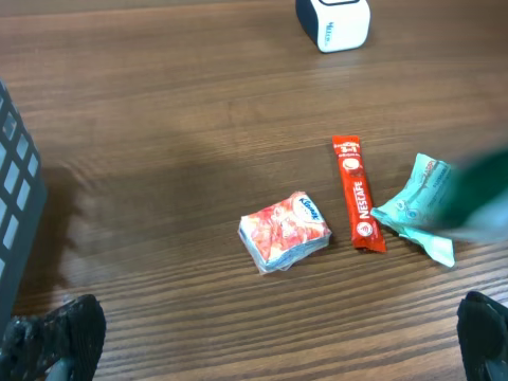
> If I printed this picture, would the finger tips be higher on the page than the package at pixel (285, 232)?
no
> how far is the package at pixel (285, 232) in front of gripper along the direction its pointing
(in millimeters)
186 millimeters
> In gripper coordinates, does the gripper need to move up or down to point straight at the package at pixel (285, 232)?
down
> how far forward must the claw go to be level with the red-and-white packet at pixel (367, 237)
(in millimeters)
200 millimeters
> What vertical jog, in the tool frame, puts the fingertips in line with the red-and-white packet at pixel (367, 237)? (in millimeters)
down by 108 millimeters
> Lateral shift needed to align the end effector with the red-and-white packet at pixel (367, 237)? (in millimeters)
right by 80 millimeters
